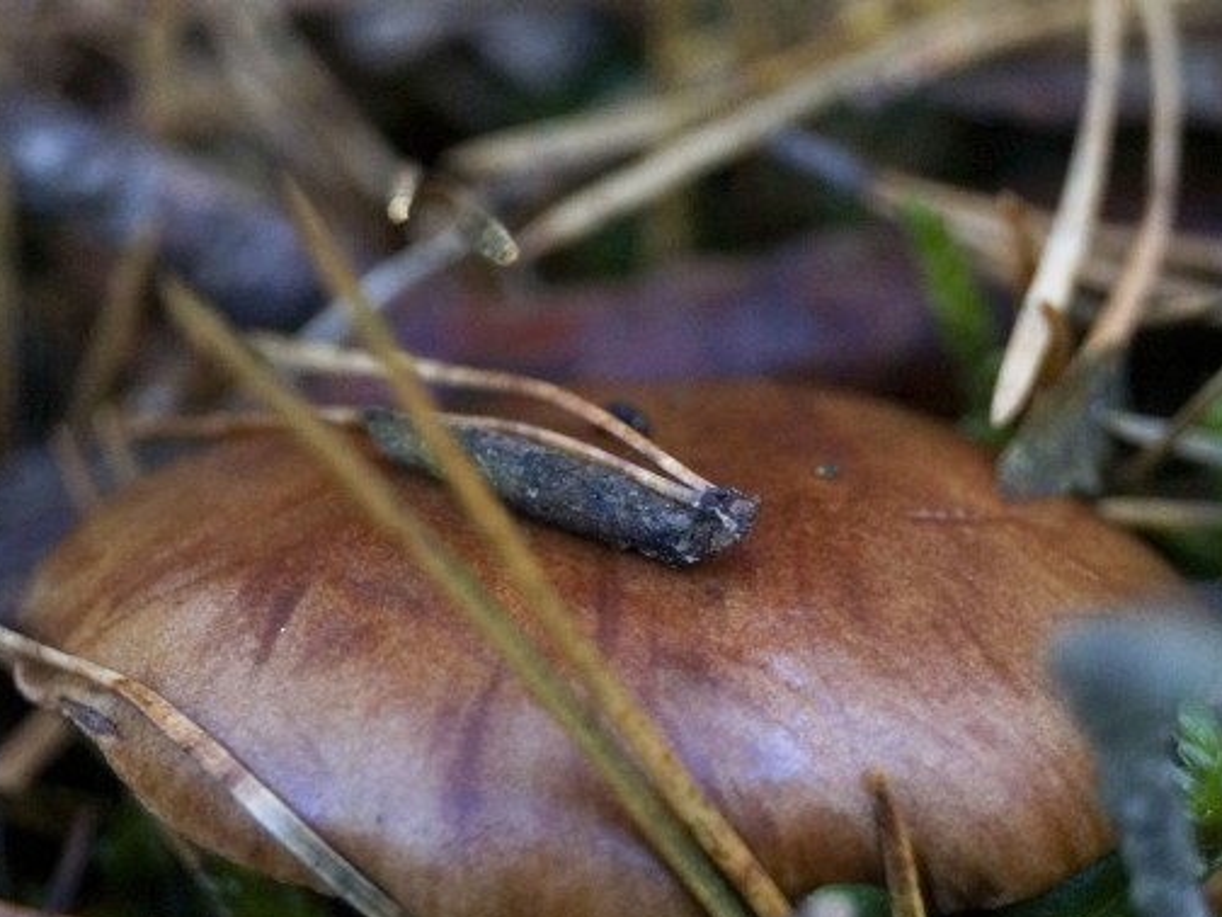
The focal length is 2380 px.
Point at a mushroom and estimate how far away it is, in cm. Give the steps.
Pixel: (709, 653)
Endpoints: (20, 673), (1174, 585)
Size in the image = sqrt((1174 - 20)^2 + (673 - 585)^2) = 1157 px
True size ≈ 6.5 cm
Depth = focal length * true size / size in the image = 2380 * 6.5 / 1157 = 13.4 cm
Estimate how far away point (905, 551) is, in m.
0.143
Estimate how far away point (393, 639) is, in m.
0.133
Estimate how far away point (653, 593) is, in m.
0.136
